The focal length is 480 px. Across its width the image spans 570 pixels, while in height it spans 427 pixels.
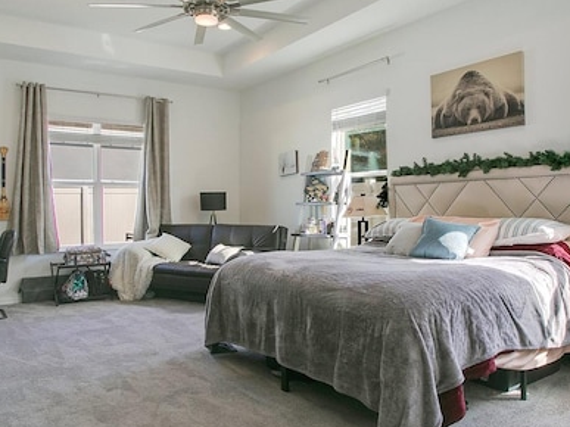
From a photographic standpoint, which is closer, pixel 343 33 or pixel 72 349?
pixel 72 349

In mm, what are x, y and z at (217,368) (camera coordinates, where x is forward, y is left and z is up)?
(3306, 458, -1062)

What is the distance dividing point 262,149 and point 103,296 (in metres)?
2.97

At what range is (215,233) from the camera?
6.52m

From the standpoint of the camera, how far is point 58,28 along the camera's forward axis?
5.63 m

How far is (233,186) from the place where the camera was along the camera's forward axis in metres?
7.65

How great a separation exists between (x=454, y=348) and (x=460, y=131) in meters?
2.71

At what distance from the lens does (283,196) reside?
6761 millimetres

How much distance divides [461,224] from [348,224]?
231 centimetres

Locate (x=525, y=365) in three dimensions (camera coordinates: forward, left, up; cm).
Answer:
(262, -133, -84)

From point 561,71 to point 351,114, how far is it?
2.42m

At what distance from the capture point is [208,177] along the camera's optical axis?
739 cm

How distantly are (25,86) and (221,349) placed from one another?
14.2ft

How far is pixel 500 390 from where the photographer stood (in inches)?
109

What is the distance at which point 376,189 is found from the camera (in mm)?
5187

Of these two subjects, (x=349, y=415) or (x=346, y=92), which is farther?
(x=346, y=92)

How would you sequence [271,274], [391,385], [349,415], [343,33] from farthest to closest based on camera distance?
[343,33], [271,274], [349,415], [391,385]

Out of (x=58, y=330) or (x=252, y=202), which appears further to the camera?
(x=252, y=202)

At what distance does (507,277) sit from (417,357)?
915 millimetres

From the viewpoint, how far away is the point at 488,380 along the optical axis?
284 cm

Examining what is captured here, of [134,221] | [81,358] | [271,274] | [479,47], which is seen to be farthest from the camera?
[134,221]

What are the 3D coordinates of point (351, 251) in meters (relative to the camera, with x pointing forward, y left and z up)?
(4.00, -0.56, -0.31)

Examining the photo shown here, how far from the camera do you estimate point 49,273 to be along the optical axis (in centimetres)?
611
